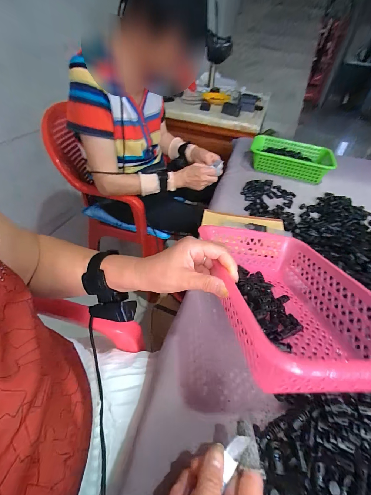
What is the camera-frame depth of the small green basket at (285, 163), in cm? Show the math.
Opposite edges: (249, 149), (335, 168)
Physical span parallel to the image plane ≈ 34.5 cm
Span in pixels = √((335 - 249)² + (168 - 149)²) = 88 px
Focal length ≈ 240 px
Depth = focal length · physical span / span in pixels = 240 · 34.5 / 88 = 94.1 cm
